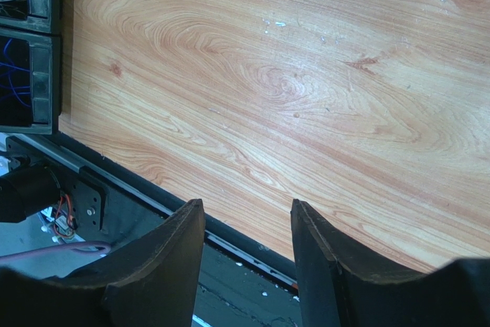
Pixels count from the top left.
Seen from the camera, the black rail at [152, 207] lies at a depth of forty-three centimetres.
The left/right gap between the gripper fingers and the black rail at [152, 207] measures twelve centimetres to the left.
